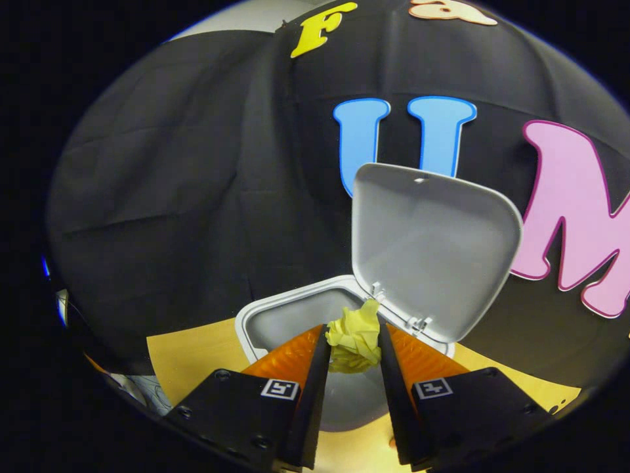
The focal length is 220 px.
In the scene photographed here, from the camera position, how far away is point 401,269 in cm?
20.0

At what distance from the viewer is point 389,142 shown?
0.367m

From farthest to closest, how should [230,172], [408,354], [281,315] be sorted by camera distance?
1. [230,172]
2. [281,315]
3. [408,354]

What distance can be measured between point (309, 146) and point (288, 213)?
228 millimetres

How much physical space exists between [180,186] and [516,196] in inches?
37.97

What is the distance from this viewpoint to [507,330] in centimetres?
30.4

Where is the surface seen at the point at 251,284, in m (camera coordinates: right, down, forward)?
(-0.298, 0.244, 0.901)

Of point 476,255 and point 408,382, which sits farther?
point 476,255

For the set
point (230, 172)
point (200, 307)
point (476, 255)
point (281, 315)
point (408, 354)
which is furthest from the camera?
point (200, 307)

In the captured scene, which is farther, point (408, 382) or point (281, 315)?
point (281, 315)

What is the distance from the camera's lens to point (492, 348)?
1.131ft

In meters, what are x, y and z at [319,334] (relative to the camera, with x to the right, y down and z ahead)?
(0.001, 0.074, 0.126)

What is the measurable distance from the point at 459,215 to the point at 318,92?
0.454m

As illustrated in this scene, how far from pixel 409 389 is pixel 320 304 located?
215 mm

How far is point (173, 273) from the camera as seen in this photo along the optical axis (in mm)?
706

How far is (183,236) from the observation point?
0.726 m

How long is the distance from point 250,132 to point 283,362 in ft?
2.035

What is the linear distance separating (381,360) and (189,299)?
908 millimetres

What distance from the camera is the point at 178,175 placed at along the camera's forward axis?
2.095ft

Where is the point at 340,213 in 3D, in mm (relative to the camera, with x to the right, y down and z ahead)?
(62, -66, 518)

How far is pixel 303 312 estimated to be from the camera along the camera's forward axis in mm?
261

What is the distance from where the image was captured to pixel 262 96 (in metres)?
0.438

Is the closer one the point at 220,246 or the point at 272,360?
the point at 272,360
